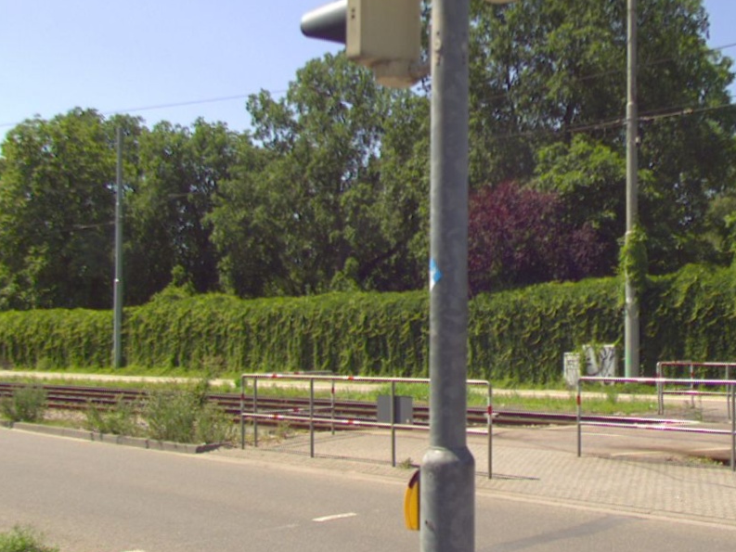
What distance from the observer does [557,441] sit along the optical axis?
12.8 m

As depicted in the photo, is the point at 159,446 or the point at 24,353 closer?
the point at 159,446

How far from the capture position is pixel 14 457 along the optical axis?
13.0 metres

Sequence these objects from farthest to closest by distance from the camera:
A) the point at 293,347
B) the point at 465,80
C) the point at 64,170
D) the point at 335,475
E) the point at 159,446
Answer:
the point at 64,170, the point at 293,347, the point at 159,446, the point at 335,475, the point at 465,80

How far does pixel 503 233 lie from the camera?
2791 centimetres

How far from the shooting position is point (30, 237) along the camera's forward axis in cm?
5399

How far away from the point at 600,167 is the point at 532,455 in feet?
58.1

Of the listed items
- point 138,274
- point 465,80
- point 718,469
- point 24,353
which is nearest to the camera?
point 465,80

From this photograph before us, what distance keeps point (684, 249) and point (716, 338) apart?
19.3ft

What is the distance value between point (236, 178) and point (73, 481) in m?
34.8

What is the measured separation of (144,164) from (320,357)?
24.2 m

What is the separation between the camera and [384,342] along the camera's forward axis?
29.9 m

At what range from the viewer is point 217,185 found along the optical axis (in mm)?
53586

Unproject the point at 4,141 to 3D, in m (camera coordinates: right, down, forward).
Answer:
(-20.47, -7.34, 54.93)

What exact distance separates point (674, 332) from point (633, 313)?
1129mm

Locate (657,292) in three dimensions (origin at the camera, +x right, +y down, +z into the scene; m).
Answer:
(7.40, 0.40, 23.09)

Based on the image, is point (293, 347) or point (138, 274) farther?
point (138, 274)

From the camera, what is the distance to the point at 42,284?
52032 mm

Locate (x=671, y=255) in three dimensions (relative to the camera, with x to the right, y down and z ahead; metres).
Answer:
(9.15, -0.61, 27.29)

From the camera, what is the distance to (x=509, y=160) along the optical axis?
3187 centimetres

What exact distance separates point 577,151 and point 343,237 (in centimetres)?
1573

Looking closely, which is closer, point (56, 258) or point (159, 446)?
point (159, 446)

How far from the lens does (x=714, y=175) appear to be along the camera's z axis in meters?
36.6
